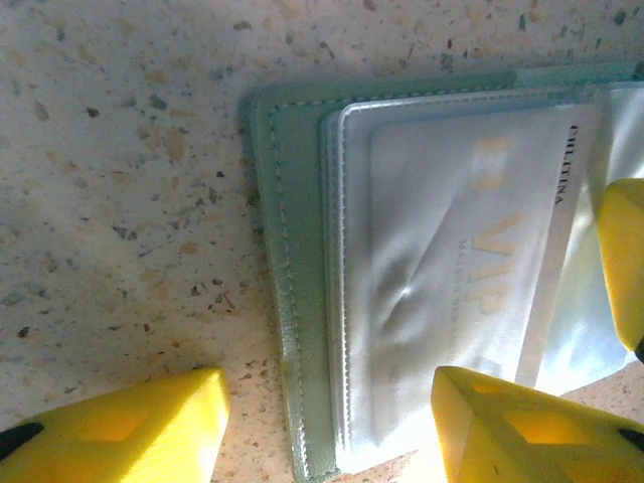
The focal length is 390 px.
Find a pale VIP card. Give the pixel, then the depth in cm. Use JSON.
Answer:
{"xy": [474, 242], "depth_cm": 9.0}

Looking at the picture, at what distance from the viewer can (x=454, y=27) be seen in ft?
0.262

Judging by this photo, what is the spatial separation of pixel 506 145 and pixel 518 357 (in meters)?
0.065

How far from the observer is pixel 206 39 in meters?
0.065

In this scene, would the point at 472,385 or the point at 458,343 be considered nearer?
the point at 472,385

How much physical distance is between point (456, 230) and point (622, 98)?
0.182ft

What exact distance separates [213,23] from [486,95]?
55mm

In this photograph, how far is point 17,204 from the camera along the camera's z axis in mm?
63

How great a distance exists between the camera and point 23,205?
6.4 cm

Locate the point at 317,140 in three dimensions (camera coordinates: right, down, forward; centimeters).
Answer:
(-0.1, -2.0, 7.8)

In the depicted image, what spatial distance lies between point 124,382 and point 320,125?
0.068 meters

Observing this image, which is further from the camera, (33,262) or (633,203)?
(633,203)

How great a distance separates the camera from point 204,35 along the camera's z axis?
6.4 cm

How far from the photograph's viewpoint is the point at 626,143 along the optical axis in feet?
0.333

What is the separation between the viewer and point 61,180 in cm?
6.4

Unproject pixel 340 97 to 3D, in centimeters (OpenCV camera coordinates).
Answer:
(0.4, -2.8, 7.7)

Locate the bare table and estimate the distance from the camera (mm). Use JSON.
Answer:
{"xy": [121, 201], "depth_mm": 69}

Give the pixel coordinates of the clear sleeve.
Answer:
(353, 302)

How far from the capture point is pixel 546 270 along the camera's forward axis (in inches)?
4.10
